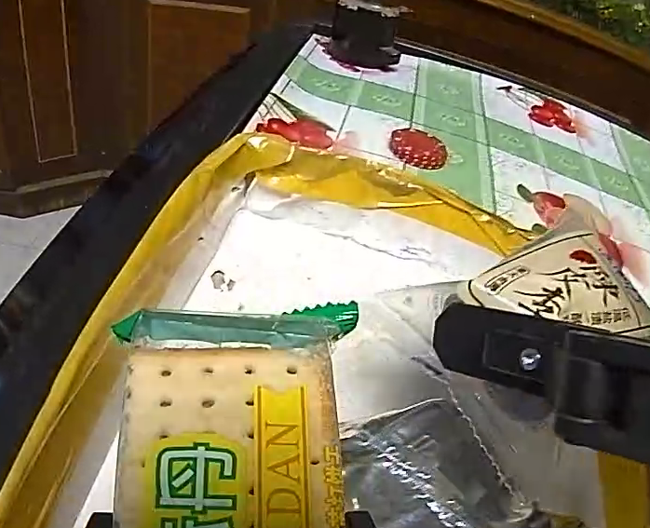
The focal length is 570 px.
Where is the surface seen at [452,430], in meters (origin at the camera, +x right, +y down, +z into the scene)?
(0.044, 0.054, 0.185)

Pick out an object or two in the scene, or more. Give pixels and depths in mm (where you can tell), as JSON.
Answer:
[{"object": "shallow white box", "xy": [320, 233], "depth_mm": 281}, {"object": "silver foil packet", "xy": [451, 502], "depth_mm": 166}, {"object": "clear snack pouch", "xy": [561, 289]}, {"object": "cracker packet", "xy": [223, 511], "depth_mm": 101}]

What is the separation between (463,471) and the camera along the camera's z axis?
0.17 meters

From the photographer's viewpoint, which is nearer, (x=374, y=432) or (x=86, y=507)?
(x=86, y=507)

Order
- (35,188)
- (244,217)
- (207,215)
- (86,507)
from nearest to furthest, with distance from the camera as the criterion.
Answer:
(86,507), (207,215), (244,217), (35,188)

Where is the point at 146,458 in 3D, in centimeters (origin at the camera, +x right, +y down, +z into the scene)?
(-3.5, 3.9, 10.6)

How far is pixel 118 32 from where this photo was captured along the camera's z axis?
3.946ft

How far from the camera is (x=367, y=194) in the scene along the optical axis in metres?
0.27

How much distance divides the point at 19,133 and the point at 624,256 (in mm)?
1343

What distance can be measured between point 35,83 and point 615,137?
1225 mm

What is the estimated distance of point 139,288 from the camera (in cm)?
18.2

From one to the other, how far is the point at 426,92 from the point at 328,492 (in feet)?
1.42

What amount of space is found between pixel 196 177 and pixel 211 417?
0.418 feet

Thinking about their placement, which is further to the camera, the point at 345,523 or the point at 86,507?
the point at 86,507

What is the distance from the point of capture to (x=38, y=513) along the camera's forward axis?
0.13 meters

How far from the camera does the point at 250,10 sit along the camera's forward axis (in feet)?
3.78

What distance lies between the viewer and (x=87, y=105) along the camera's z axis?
1324 millimetres

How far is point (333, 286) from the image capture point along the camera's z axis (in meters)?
0.26
